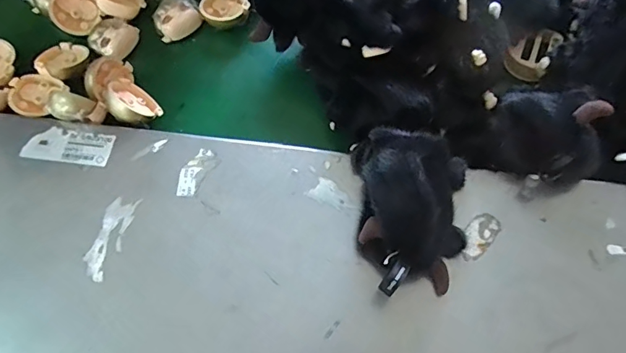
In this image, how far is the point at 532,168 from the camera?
1.235 ft

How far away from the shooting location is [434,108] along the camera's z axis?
39.3 centimetres

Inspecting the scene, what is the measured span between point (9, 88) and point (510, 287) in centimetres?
47.8

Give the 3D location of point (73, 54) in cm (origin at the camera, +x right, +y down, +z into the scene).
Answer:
(-24.0, -12.2, 46.2)

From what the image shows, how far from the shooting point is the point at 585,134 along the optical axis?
0.35 meters

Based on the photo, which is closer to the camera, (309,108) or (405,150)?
(405,150)

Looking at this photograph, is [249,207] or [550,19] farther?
[550,19]

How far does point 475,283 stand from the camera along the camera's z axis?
1.158 ft

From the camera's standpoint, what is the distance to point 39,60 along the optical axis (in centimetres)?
44.7

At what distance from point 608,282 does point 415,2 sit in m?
0.27

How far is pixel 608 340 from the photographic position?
1.096 ft

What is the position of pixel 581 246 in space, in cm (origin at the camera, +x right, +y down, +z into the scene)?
(21.1, 5.5, 36.2)

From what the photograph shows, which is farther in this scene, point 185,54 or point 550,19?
point 185,54

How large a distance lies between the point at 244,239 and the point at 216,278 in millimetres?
37

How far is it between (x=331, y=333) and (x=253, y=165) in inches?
6.01

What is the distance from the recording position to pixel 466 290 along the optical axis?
0.35 meters

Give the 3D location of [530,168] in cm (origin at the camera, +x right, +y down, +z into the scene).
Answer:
(17.8, -0.7, 37.7)

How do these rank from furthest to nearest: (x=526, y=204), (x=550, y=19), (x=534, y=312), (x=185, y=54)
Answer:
(x=185, y=54), (x=550, y=19), (x=526, y=204), (x=534, y=312)

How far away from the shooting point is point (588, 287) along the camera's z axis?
1.148 ft

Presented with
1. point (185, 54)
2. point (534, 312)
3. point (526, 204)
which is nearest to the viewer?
point (534, 312)

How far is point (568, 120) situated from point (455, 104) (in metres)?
0.09

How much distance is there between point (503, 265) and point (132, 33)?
0.42 metres

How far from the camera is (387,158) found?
35.1 centimetres
